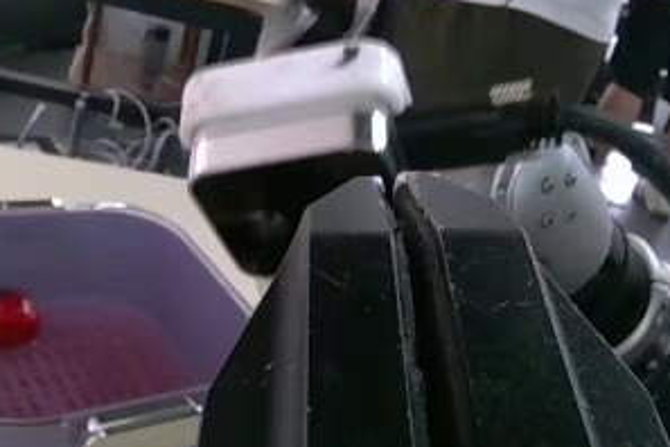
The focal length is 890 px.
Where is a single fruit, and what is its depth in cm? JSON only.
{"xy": [3, 319], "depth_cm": 41.1}
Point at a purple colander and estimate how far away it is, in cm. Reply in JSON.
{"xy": [93, 362], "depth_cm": 41.5}
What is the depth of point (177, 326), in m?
0.43
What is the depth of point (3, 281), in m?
0.43
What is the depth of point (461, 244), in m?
0.07
